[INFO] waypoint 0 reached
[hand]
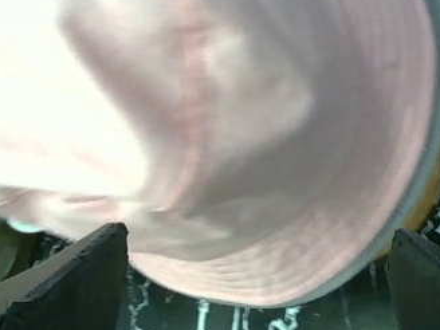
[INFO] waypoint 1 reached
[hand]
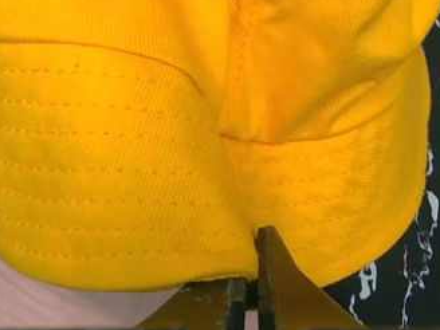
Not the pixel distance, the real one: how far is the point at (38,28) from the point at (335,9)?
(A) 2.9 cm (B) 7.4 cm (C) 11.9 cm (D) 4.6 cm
B
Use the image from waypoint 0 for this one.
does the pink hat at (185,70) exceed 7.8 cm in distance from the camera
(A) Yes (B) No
A
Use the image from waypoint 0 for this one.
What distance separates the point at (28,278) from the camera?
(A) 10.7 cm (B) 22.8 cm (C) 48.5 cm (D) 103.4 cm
A
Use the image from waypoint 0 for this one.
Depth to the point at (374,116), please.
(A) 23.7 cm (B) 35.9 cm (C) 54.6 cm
A
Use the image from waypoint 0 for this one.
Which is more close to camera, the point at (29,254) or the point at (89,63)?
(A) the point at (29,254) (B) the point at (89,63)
B
